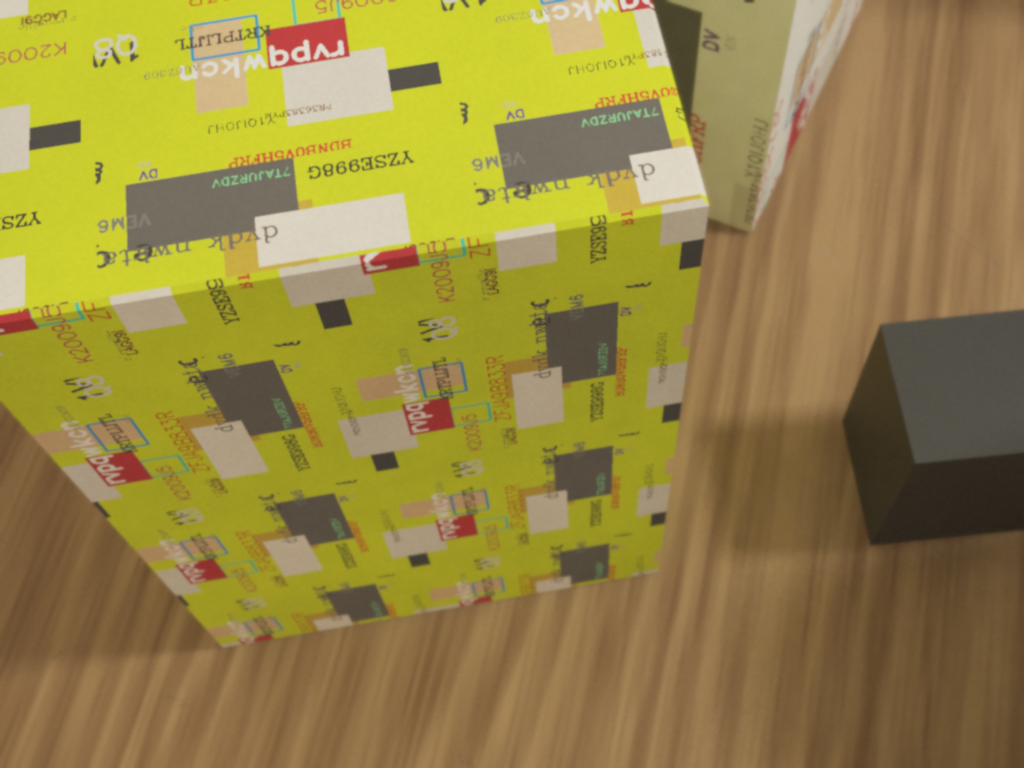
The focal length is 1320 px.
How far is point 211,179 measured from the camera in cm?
17.7

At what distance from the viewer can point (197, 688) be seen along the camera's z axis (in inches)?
11.66

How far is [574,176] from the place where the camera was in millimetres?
174

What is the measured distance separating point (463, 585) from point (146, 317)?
132mm

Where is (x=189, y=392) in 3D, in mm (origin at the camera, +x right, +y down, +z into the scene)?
(-47, 1, 193)

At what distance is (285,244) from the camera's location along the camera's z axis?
172mm

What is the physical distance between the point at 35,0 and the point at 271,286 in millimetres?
62

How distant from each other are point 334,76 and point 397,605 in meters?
0.143

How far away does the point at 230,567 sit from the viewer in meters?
0.257

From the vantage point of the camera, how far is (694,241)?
0.587 feet

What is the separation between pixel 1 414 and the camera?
331 millimetres

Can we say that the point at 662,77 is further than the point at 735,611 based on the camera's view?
No

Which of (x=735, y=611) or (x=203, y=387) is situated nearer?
(x=203, y=387)

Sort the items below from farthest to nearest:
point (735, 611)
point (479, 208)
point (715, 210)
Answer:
1. point (715, 210)
2. point (735, 611)
3. point (479, 208)

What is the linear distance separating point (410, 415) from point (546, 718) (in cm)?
10.6

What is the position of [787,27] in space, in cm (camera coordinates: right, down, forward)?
(5.7, -7.4, 27.4)

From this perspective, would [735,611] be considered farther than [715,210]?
No

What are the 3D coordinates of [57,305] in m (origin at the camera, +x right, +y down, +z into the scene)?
(-0.058, -0.010, 0.169)

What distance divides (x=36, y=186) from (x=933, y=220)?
0.239 m

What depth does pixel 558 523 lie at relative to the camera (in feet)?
0.867

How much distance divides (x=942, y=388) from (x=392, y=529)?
0.376ft

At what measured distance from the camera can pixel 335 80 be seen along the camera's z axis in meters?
0.184

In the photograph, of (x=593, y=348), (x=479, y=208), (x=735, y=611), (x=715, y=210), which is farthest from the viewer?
(x=715, y=210)
